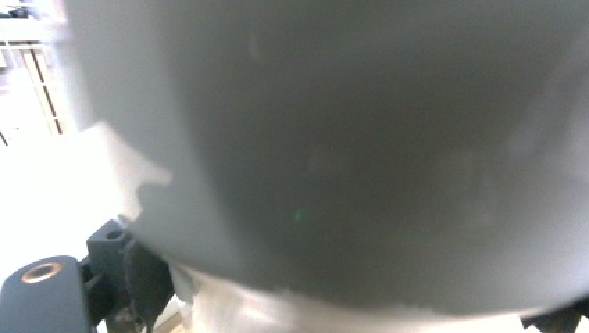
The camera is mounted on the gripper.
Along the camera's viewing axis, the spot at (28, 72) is 47.0 inches out.
